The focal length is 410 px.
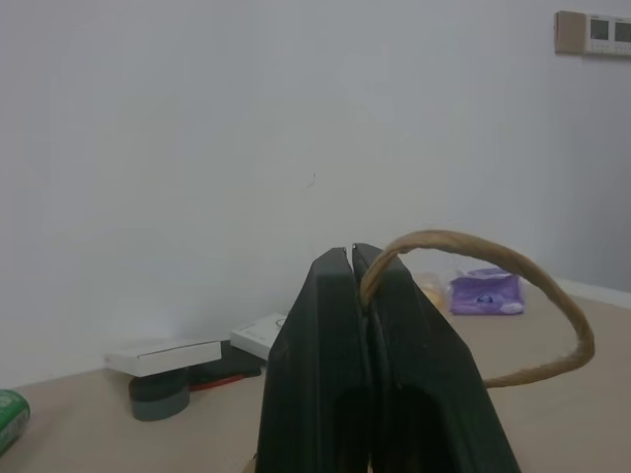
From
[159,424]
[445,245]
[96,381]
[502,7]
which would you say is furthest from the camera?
[502,7]

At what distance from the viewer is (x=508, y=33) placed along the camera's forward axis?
81.3cm

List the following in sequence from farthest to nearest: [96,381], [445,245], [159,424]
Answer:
1. [96,381]
2. [159,424]
3. [445,245]

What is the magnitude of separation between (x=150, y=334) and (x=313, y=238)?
0.973 feet

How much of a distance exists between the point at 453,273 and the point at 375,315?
79.1cm

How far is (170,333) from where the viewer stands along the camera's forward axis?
24.20 inches

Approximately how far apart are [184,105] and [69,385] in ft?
1.375

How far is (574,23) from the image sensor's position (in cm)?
87.6

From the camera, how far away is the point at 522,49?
82.8cm

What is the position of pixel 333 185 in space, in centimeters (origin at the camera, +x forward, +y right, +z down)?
(70.5, 3.0, -8.8)

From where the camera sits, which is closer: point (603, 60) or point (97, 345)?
point (97, 345)

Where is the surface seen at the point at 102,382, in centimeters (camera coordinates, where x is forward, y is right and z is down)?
(54.2, -28.6, 19.7)

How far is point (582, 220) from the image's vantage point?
93.1 centimetres

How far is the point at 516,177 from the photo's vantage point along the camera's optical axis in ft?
2.772

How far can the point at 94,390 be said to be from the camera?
52.3 centimetres

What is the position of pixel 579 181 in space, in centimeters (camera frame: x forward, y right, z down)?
(91.5, 59.9, -12.5)

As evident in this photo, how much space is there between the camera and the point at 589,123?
913 mm

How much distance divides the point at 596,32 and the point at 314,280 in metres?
1.138

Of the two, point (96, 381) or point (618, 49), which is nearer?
point (96, 381)

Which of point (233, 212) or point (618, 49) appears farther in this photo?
point (618, 49)

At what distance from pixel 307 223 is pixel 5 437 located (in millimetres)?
470

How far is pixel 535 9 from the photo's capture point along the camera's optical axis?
32.75 inches
